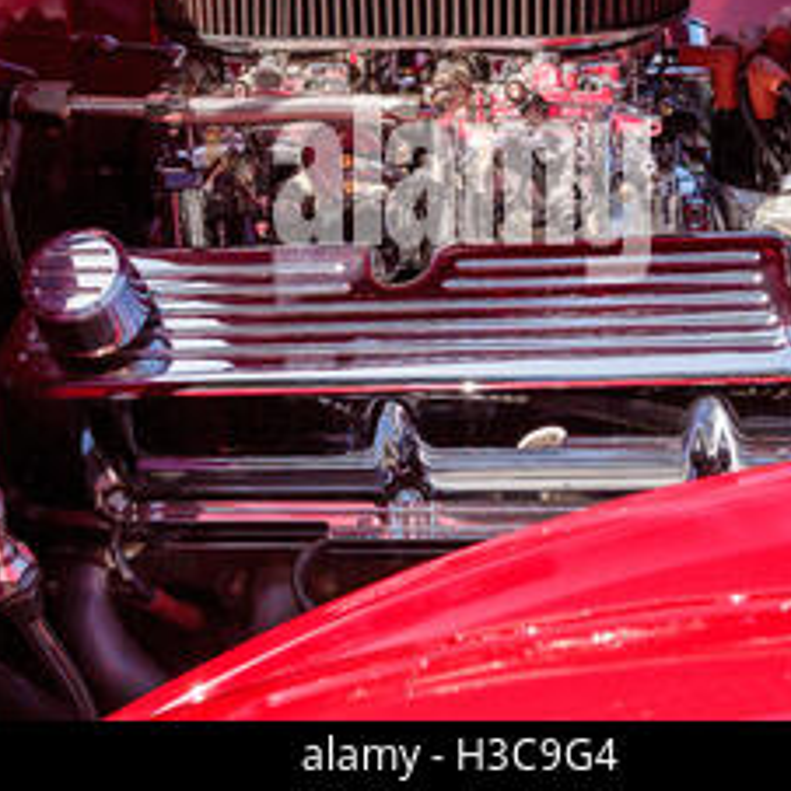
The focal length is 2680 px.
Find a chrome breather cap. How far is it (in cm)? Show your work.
Position in the image: (85, 295)
Opposite edges: (57, 236), (117, 351)
Span in pixels = √((117 − 57)² + (351 − 236)²) = 130 px
Real span ≈ 7.3 cm
Depth = focal length × real span / span in pixels = 2680 × 7.3 / 130 = 150.5 cm
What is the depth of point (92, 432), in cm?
152.8
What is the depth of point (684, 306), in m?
1.539
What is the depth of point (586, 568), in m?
1.308
